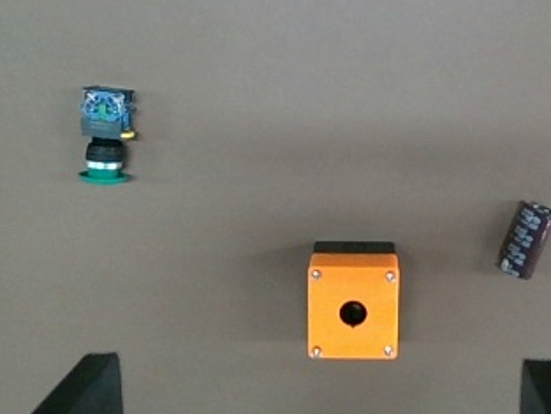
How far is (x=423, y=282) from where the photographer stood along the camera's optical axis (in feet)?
1.98

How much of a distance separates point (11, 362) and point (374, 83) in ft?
1.36

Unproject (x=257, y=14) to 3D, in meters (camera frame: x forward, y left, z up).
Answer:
(0.556, 0.014, 0.158)

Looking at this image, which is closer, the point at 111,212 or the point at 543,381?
the point at 543,381

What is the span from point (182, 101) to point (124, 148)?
0.07m

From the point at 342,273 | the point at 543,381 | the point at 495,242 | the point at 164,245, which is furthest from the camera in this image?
the point at 164,245

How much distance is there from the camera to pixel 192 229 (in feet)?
2.02

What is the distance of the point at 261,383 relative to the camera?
649 millimetres

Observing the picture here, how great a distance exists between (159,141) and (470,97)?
0.27 meters

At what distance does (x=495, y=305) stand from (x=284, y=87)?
26.9cm

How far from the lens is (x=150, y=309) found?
25.27 inches

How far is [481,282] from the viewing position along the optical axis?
59.6 centimetres

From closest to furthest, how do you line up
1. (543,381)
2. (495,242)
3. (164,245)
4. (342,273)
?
(543,381), (342,273), (495,242), (164,245)

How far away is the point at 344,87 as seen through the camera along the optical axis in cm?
56.4

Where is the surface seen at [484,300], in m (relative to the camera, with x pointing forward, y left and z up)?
(0.600, -0.187, -0.083)

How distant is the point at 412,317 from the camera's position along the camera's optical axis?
613mm

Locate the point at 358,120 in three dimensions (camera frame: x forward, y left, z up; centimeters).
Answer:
(57.0, -7.0, 7.3)

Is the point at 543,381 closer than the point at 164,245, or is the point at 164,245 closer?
the point at 543,381

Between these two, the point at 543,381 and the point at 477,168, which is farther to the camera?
the point at 477,168

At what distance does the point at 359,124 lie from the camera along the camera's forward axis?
0.57 metres

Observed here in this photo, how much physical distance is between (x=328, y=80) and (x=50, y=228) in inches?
10.88

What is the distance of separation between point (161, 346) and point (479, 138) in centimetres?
34.0

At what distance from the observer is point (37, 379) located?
2.217ft
